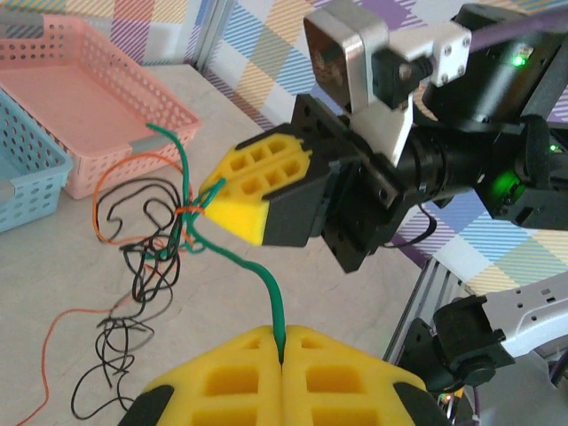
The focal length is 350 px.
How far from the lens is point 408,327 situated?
22.35 inches

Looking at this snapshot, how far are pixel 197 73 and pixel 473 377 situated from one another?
791 millimetres

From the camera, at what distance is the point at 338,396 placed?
0.060 metres

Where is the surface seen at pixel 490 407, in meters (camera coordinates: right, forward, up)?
(0.324, 0.529, -0.297)

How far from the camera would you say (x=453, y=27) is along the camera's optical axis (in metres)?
0.156

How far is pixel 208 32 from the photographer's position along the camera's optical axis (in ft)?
2.726

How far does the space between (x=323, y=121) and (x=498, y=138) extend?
124 millimetres

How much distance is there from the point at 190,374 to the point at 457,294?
29.56 inches

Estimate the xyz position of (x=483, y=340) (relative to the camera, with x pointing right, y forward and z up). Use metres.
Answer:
(0.233, 0.394, -0.144)

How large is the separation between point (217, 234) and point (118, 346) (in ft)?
0.674

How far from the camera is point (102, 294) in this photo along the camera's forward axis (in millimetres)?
373

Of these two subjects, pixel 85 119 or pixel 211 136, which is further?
pixel 211 136

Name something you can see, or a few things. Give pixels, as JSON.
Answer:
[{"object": "green cable", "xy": [264, 278]}]

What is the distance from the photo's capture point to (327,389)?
0.072 m

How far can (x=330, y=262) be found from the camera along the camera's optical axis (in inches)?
23.05

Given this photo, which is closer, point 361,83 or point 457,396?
point 361,83

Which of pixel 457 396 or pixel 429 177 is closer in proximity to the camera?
pixel 429 177

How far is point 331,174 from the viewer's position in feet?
0.614
